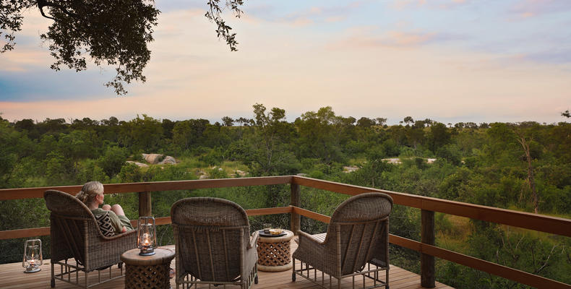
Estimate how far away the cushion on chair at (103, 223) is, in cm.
365.8
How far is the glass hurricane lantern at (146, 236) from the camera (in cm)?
330.5
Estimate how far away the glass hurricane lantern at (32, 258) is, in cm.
426.6
